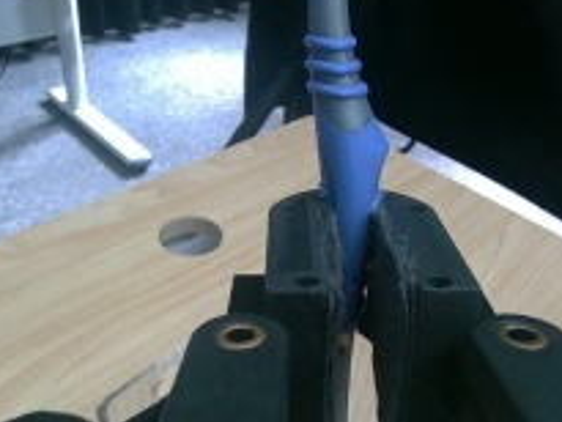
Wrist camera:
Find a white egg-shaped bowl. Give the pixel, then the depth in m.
This photo doesn't show any white egg-shaped bowl.
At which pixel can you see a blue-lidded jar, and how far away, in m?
I can't spot any blue-lidded jar.
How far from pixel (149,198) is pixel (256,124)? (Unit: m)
Just about 0.96m.
